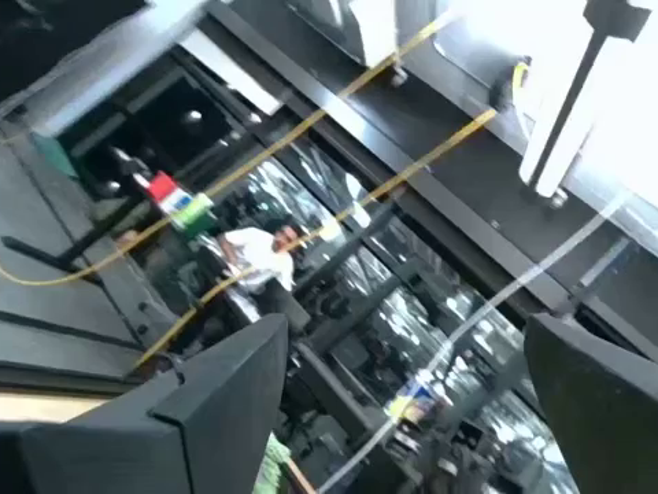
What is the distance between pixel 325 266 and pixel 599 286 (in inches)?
79.95

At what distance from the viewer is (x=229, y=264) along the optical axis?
246.5 cm

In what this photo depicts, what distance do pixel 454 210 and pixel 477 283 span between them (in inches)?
23.24

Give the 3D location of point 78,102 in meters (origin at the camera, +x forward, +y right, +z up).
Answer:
(4.227, -2.304, 1.335)

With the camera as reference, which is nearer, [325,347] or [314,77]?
[325,347]

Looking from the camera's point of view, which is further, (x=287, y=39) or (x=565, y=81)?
(x=287, y=39)

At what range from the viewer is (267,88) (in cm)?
409.7

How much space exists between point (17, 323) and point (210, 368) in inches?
101.07

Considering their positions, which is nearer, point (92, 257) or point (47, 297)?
point (47, 297)

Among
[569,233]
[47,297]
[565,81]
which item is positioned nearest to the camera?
[565,81]

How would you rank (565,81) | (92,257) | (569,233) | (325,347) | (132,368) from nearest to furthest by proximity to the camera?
(325,347)
(565,81)
(132,368)
(569,233)
(92,257)

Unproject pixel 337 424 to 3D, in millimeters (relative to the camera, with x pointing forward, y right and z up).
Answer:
(1177, 25, -474)

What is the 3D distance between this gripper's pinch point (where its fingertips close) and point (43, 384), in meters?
0.47

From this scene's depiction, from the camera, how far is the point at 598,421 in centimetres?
7.3

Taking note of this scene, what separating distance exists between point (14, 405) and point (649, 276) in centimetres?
366.5

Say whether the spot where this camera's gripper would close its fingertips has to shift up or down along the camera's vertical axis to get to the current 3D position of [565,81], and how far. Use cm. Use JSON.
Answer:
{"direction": "up", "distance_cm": 66.4}

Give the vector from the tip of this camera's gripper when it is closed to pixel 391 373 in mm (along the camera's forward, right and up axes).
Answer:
(3088, 440, -903)

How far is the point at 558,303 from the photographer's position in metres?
3.08

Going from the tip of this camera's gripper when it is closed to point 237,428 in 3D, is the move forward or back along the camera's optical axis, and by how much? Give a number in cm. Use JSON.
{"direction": "back", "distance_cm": 3.1}

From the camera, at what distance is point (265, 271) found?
2.64 metres

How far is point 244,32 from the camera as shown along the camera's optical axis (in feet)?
13.95

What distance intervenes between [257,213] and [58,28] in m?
1.94

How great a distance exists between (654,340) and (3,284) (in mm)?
3945

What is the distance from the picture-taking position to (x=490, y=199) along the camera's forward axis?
339.1 cm

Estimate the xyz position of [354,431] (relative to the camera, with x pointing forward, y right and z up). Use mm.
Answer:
(1119, 66, -469)

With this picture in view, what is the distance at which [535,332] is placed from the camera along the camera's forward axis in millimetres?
96

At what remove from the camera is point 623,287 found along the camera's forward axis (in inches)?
119.32
